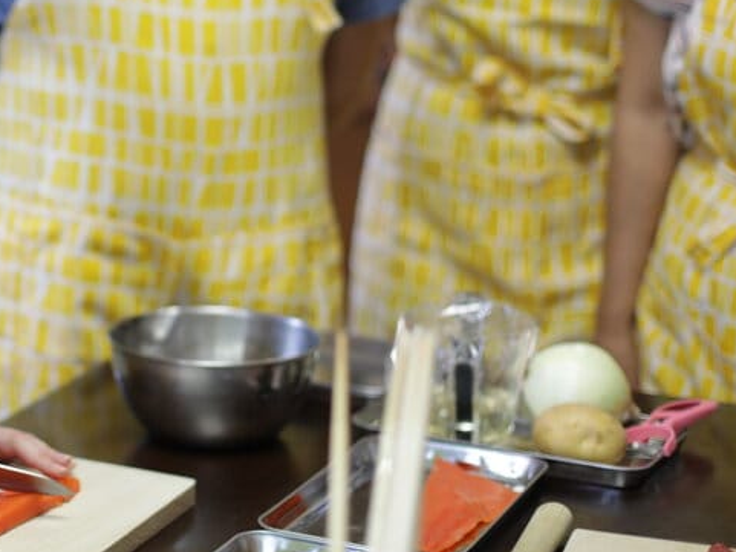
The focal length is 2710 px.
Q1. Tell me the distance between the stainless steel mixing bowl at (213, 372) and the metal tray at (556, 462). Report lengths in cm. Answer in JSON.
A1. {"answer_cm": 29.9}

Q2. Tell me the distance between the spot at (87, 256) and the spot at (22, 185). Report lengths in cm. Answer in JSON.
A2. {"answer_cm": 11.9}

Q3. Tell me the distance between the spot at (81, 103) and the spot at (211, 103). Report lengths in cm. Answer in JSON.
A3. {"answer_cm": 14.0}

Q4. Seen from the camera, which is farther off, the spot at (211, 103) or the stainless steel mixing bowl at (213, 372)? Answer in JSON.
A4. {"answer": "spot at (211, 103)"}

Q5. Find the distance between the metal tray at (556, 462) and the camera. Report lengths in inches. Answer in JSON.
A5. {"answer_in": 90.3}

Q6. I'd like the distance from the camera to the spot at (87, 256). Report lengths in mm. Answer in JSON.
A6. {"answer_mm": 2898}

